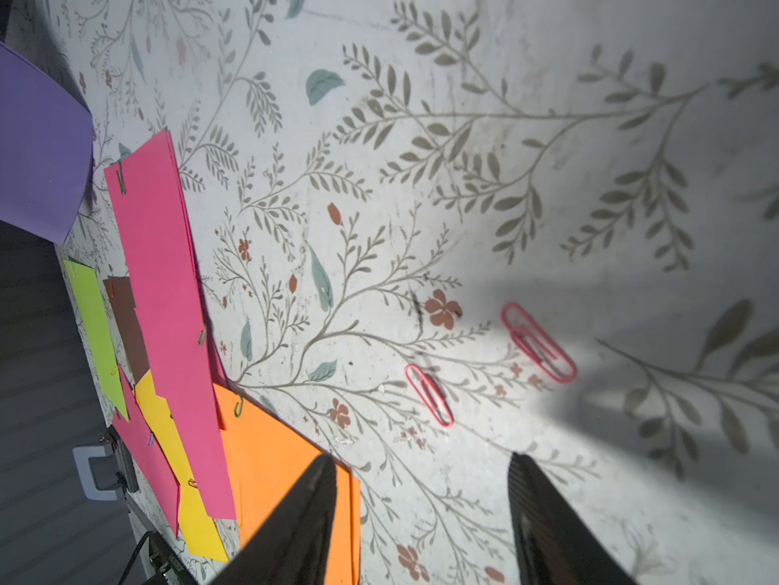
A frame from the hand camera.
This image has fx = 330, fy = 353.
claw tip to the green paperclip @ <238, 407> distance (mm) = 199
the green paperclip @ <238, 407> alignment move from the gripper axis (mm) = left 137 and down 90
